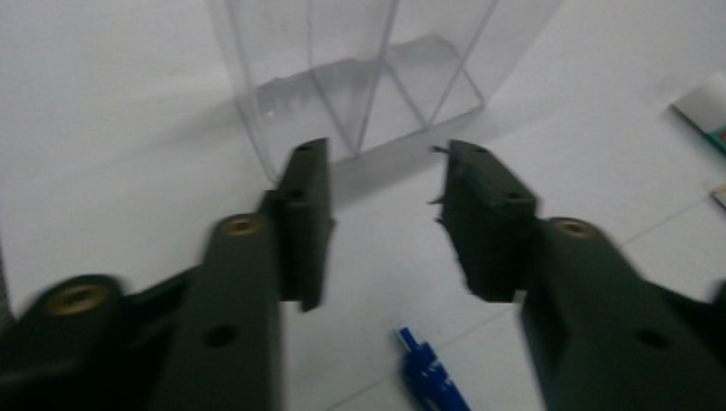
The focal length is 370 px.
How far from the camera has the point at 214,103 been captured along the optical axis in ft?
0.600

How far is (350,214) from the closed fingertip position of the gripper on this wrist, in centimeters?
6.5

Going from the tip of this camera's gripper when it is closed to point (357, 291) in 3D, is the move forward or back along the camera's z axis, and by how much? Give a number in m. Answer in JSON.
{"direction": "forward", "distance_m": 0.051}

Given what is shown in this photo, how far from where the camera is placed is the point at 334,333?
151mm

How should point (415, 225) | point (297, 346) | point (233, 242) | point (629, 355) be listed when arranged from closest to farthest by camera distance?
1. point (629, 355)
2. point (233, 242)
3. point (297, 346)
4. point (415, 225)

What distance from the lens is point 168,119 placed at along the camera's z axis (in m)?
0.177

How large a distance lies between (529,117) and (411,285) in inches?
4.69

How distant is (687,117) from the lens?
0.220 metres

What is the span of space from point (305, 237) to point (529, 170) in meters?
0.150

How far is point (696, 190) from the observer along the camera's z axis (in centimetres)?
20.3

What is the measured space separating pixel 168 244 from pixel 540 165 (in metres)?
0.183

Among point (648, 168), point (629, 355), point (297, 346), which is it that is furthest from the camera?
point (648, 168)

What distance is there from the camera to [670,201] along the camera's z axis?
19.8 cm

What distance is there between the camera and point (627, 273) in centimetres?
6.7

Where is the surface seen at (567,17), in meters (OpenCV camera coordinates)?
(0.134, -0.123, 0.242)

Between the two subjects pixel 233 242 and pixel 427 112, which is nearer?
pixel 233 242

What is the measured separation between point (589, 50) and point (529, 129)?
82 mm

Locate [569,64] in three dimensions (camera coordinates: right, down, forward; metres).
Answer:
(0.126, -0.087, 0.226)

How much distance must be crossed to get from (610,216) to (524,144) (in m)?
0.056

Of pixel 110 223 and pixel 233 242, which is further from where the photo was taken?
pixel 110 223

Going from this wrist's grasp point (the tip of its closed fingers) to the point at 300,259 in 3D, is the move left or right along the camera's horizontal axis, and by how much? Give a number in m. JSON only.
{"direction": "left", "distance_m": 0.019}

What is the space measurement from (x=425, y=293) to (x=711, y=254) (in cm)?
15.4

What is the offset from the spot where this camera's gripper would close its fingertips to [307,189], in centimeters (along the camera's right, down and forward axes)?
(-1.8, 0.1, -2.1)

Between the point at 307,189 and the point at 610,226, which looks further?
the point at 610,226

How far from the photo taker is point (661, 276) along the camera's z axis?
18.1 centimetres

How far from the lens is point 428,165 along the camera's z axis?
0.612 feet

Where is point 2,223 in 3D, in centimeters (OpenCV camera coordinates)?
(-14.6, 0.7, 14.9)
